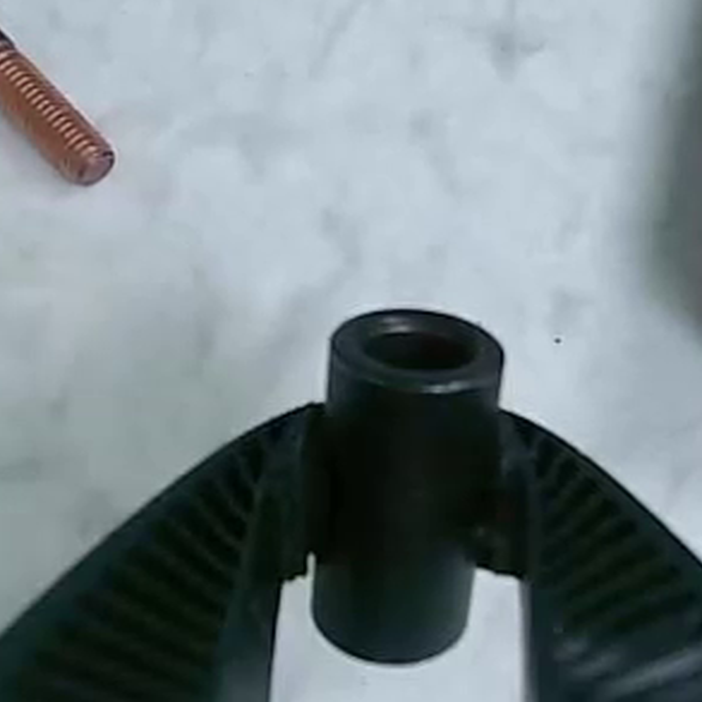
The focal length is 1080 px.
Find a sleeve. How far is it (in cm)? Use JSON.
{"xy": [413, 523], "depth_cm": 12.2}
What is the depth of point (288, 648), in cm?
16.5
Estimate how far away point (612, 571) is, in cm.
10.1
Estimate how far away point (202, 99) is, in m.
0.210
